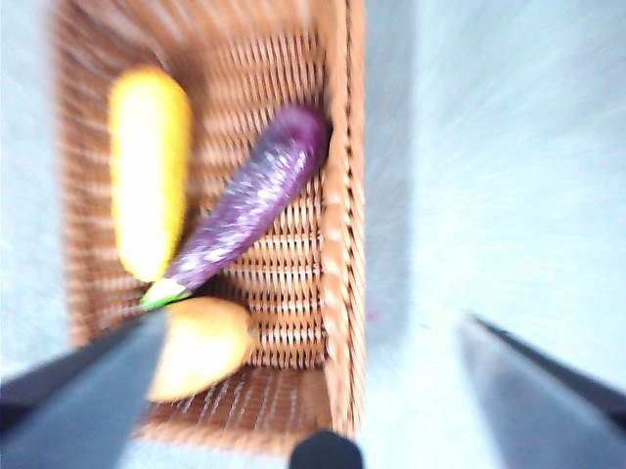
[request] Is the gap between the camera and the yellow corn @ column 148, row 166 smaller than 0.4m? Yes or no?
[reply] Yes
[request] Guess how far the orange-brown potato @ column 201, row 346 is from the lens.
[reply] 0.260m or so.
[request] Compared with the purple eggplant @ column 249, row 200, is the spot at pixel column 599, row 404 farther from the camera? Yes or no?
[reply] No
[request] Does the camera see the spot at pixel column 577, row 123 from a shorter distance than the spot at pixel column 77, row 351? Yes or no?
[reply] No
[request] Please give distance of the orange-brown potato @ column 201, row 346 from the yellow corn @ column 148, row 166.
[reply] Estimated: 0.112m.
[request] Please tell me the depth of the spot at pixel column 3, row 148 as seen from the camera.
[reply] Close to 0.358m.
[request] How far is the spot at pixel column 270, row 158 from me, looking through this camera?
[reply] That's 0.254m.
